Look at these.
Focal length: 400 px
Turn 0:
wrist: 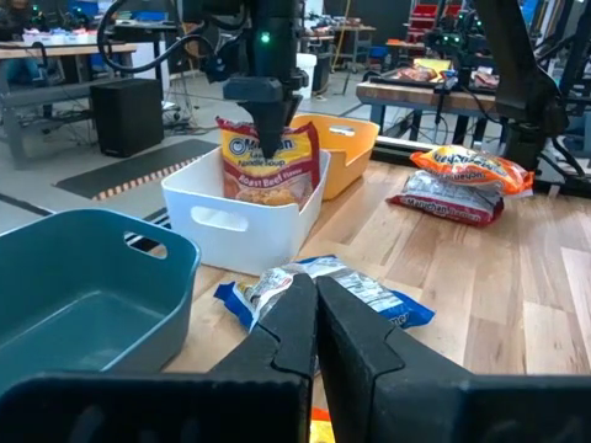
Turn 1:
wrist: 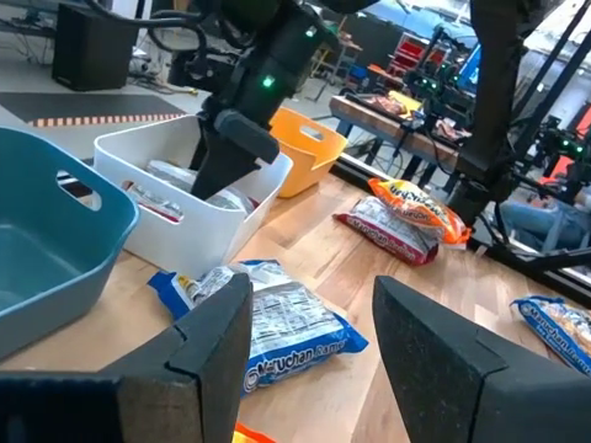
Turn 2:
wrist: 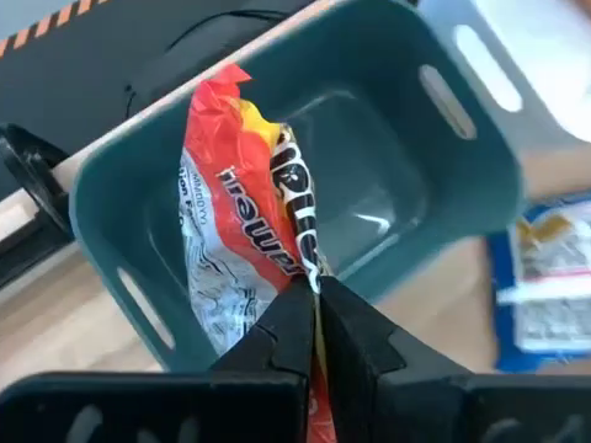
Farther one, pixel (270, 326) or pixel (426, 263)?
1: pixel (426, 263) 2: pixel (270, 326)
1
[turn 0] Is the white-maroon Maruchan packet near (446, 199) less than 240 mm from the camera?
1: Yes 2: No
2
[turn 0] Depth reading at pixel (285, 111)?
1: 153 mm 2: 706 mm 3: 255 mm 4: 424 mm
4
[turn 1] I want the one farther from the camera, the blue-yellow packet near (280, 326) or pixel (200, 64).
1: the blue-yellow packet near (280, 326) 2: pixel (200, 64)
2
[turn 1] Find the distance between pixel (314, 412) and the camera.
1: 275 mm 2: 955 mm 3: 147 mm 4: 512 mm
1
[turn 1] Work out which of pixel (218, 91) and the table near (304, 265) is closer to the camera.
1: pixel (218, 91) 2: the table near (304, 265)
1
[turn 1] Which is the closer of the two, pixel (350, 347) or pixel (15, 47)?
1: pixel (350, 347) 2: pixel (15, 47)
1
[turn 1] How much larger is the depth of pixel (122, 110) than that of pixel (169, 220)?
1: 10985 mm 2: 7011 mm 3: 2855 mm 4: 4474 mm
3
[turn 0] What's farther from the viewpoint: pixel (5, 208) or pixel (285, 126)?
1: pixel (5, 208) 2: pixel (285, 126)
1
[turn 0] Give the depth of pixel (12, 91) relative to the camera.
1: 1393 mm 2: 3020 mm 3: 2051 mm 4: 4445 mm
2
